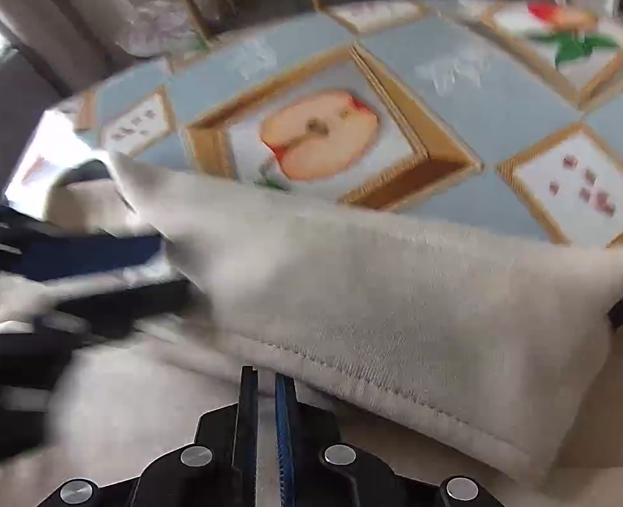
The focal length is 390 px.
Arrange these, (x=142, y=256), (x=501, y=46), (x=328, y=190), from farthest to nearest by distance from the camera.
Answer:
(x=501, y=46), (x=328, y=190), (x=142, y=256)

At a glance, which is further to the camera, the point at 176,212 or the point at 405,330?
the point at 176,212

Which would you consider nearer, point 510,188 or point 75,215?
point 510,188

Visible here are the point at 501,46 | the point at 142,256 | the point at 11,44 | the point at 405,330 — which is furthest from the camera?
the point at 11,44

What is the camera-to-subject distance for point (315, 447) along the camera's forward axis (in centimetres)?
7.6

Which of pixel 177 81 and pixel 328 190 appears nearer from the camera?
pixel 328 190

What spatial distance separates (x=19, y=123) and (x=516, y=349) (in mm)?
1372

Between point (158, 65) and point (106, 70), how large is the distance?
1328 mm

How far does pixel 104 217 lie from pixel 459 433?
0.198 meters

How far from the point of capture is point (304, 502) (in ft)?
0.199

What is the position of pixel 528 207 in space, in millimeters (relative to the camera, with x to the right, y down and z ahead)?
(99, -22, 156)

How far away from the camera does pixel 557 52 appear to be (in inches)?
7.83

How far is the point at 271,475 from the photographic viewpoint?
0.113m

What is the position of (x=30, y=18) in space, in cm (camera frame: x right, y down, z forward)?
(-89.0, -81.7, 86.7)

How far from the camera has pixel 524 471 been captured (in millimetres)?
87

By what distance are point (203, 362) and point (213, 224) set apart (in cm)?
5.7

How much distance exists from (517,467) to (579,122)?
0.582 feet

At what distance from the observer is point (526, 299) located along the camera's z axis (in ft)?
0.341

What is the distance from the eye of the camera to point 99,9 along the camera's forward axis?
3.640 feet

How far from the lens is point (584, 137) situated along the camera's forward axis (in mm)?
162

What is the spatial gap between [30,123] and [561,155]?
1361 millimetres

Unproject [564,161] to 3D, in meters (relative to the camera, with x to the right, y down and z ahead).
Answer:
(0.127, -0.047, 0.161)

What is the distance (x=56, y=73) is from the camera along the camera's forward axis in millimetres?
1011
